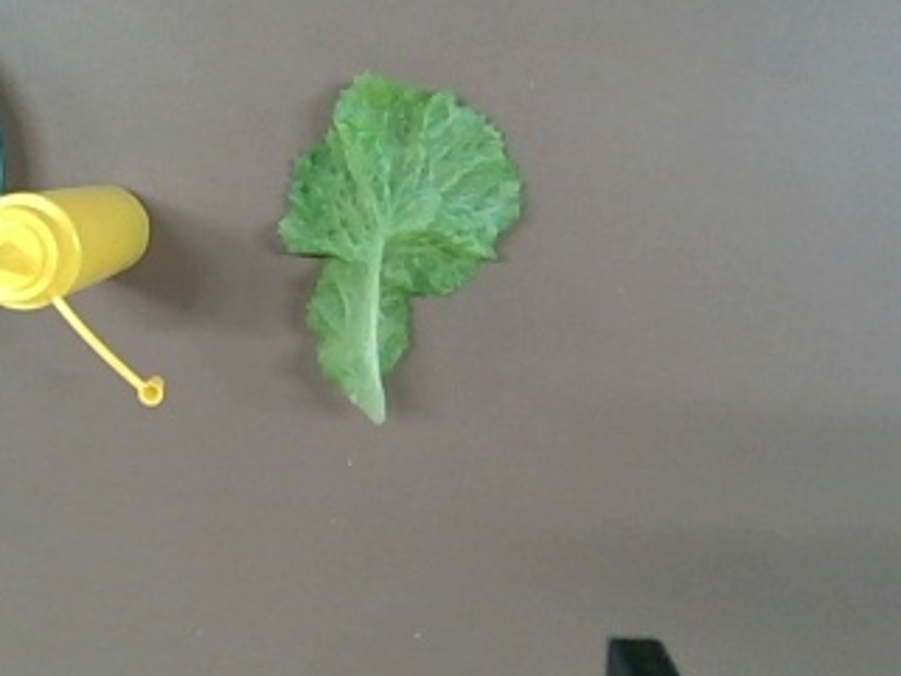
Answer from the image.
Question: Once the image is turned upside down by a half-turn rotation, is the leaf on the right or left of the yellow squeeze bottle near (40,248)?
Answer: left

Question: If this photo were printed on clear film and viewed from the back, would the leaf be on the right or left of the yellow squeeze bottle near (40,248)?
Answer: left

